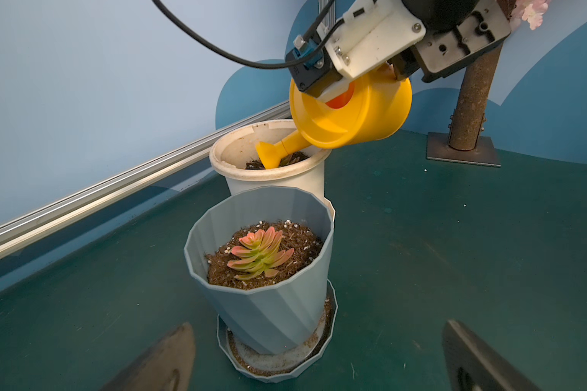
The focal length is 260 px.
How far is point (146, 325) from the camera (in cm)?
30.4
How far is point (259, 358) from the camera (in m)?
0.261
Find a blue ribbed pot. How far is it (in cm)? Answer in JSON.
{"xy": [271, 316], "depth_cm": 20.2}
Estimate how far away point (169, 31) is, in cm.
44.1
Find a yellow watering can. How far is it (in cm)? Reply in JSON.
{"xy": [365, 114], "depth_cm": 22.8}
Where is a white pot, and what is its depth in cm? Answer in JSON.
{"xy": [233, 150], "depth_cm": 37.6}
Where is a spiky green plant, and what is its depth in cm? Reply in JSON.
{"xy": [260, 256], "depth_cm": 24.5}
